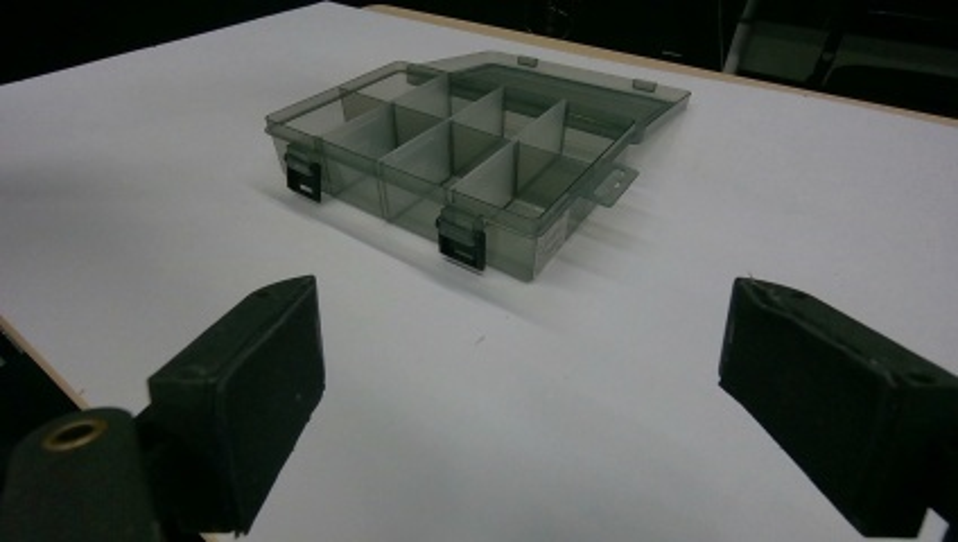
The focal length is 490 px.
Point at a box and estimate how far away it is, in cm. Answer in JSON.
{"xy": [373, 184], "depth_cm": 27.6}
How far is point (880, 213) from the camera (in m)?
0.298
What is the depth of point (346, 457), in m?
0.181
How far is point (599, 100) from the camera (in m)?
0.410
